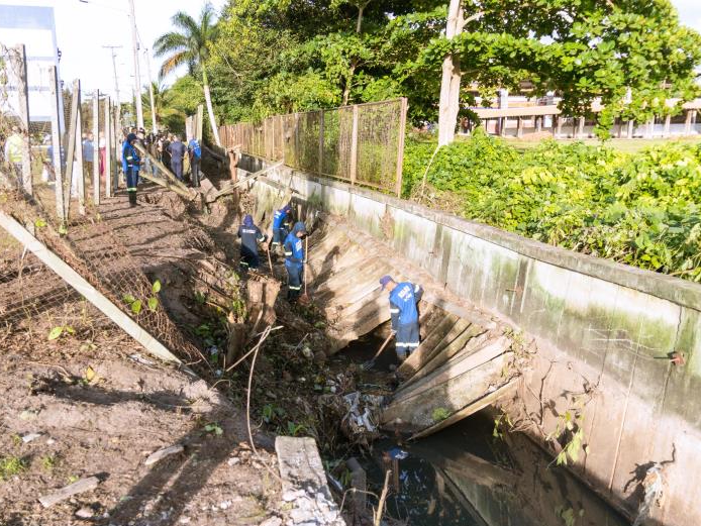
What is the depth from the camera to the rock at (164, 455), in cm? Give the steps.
Edge pixels: (144, 462), (183, 445)
Actual span across the view ~ 25.7 cm
Span in pixels = sqrt((183 - 144)**2 + (462 - 445)**2) = 43 px
Focal length ~ 550 px
Distance from the camera = focal length * actual span / span in pixels = 550 * 25.7 / 43 = 328.7 cm
